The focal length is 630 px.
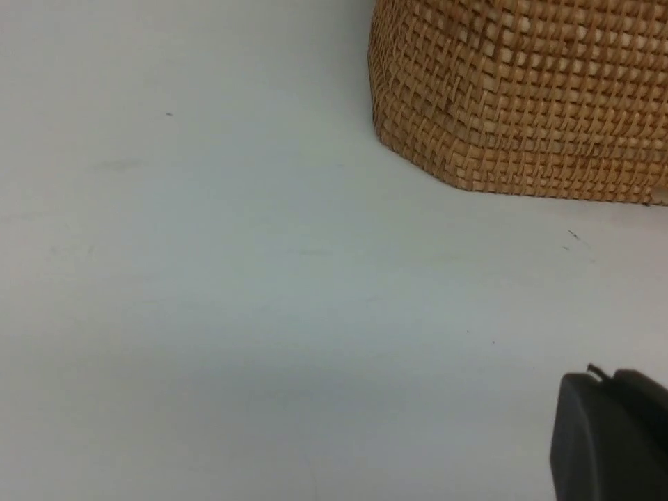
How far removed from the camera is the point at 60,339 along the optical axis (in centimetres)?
23.6

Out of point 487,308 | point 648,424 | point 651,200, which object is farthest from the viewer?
point 651,200

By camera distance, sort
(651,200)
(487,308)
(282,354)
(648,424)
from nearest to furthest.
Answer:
(648,424), (282,354), (487,308), (651,200)

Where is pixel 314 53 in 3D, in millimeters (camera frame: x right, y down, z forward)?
(-13, -128, 412)

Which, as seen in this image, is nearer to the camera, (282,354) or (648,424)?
(648,424)

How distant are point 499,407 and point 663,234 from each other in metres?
0.161

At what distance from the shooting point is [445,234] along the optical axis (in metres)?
0.307

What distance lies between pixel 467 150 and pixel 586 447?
23.7 centimetres

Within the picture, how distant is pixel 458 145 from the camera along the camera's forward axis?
1.035 ft

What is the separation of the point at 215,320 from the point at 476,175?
15.7 centimetres

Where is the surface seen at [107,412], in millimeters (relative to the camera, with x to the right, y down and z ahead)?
(-77, 55, 218)

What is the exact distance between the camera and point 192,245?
0.277 m

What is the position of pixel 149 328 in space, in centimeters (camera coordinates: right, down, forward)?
(-7.0, 3.0, 24.4)

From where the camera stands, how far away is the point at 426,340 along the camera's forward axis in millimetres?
259

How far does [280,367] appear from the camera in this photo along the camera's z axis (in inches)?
9.44

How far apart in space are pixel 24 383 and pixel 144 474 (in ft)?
0.182

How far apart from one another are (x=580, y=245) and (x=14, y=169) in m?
0.274

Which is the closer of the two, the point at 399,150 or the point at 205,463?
the point at 205,463

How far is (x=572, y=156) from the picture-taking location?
318 mm

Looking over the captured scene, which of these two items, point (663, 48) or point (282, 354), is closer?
point (282, 354)

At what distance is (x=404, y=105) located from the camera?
331 millimetres

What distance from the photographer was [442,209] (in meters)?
0.320

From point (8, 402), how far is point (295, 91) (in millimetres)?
234
